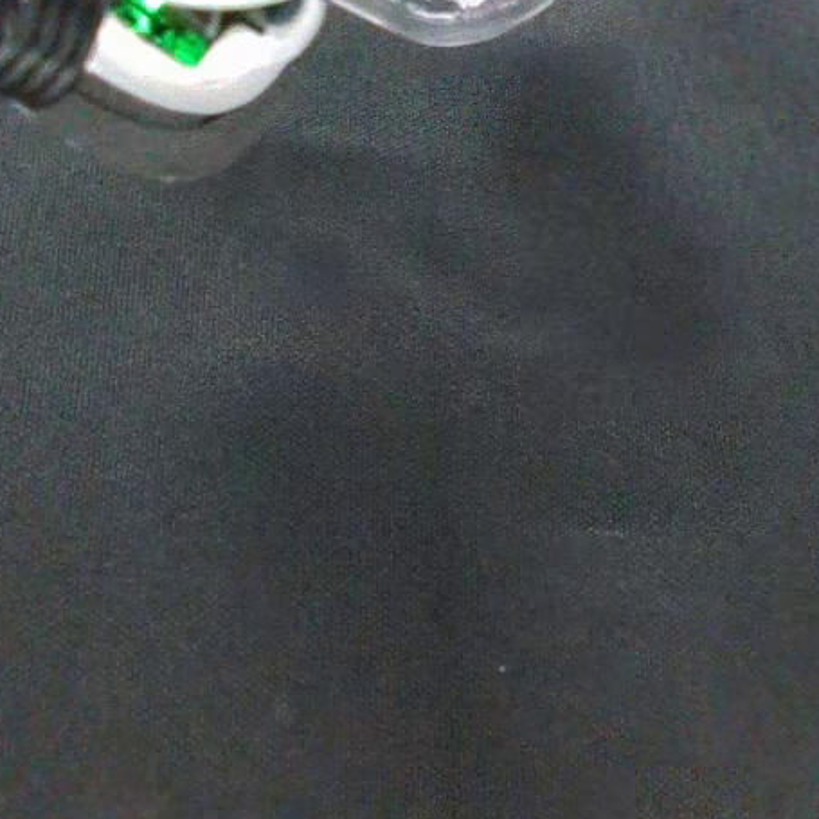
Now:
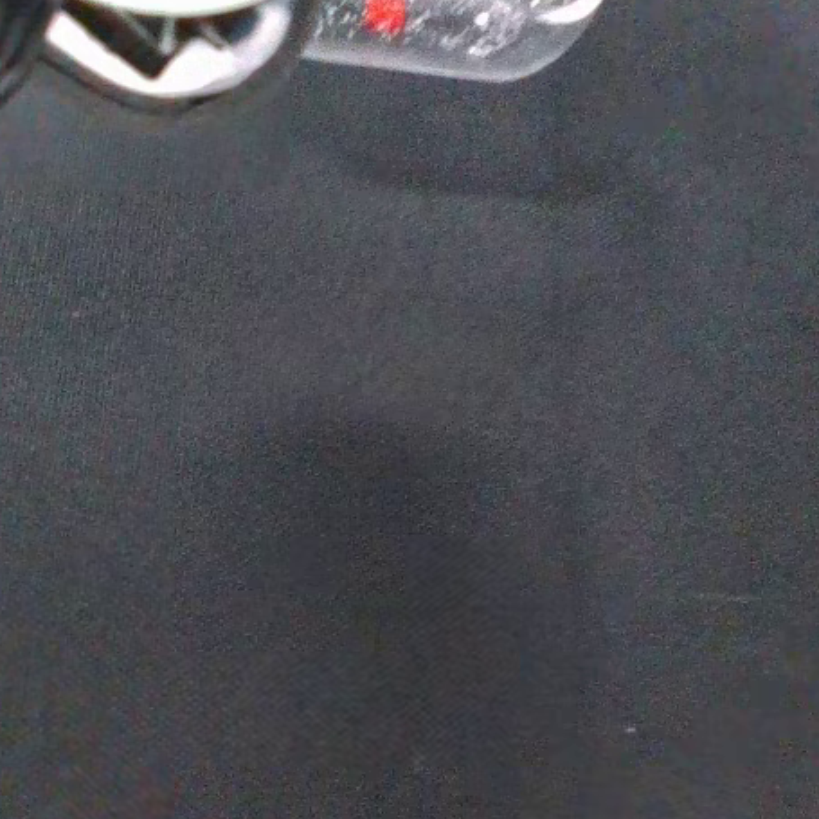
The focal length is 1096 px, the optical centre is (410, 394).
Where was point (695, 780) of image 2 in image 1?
[569, 716]
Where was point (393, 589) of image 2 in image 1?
[270, 540]
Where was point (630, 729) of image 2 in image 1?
[504, 669]
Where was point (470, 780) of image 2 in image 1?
[346, 723]
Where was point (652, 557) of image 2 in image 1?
[530, 501]
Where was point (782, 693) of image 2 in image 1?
[656, 630]
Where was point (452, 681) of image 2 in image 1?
[329, 628]
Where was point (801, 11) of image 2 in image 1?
out of view
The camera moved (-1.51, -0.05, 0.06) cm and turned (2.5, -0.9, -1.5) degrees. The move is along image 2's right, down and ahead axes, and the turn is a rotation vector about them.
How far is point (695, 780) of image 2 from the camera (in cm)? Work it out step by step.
Match in image 1: (569, 716)
Lens distortion: small
Corrected for the turn = (569, 716) rotated by (-2.5, 0.9, 1.5) degrees = (580, 774)
Shift in x = 580 - 695 = -115 px
Pixels from centre = 580 - 410 = 170 px
Depth = (focal length · move right - pixels from centre · move ahead) / shift = (1096 · (-1.51) - 170 · 0.06) / (-115) = (-1654.96 - 10.2) / (-115) = -1665.16 / (-115) = 14.5 cm
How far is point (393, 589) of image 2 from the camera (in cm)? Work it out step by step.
Match in image 1: (270, 540)
Lens distortion: small
Corrected for the turn = (270, 540) rotated by (-2.5, 0.9, 1.5) degrees = (282, 585)
Shift in x = 282 - 393 = -111 px
Pixels from centre = 282 - 410 = -128 px
Depth = (focal length · move right - pixels from centre · move ahead) / shift = (1096 · (-1.51) - (-128) · 0.06) / (-111) = (-1654.96 - (-7.68)) / (-111) = -1647.28 / (-111) = 14.8 cm
